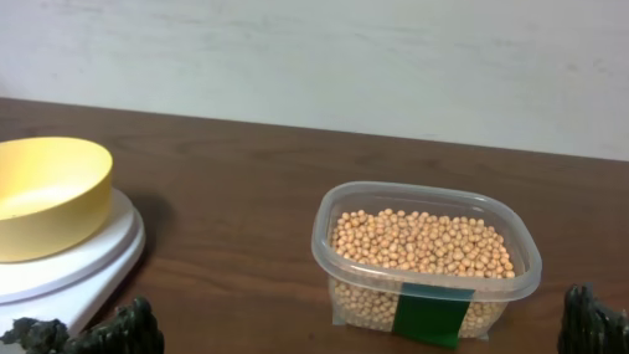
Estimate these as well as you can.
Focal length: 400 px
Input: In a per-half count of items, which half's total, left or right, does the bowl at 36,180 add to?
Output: left
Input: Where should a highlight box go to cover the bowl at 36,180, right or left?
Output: left
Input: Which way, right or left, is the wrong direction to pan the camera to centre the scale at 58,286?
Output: right
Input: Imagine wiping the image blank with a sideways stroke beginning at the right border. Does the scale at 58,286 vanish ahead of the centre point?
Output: no
